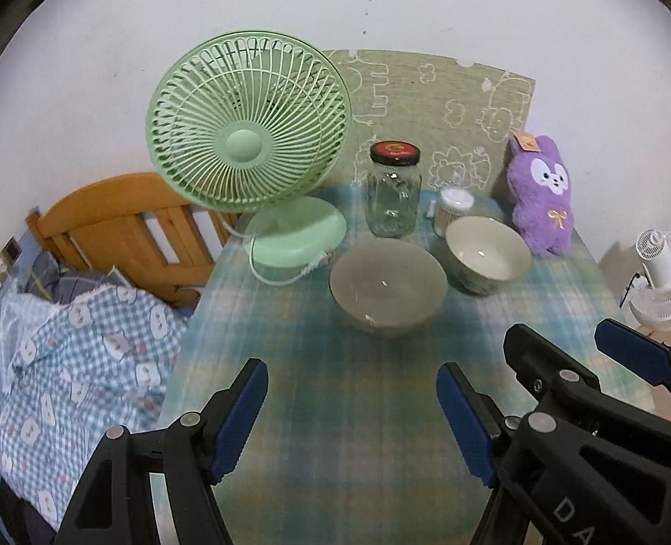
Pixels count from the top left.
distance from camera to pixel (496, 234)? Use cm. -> 36.0 cm
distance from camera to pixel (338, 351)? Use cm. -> 31.8 cm
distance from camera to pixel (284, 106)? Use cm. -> 22.5 cm
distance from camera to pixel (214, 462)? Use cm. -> 5.8 cm
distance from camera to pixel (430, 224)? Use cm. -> 47.0 cm
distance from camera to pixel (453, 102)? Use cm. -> 39.0 cm
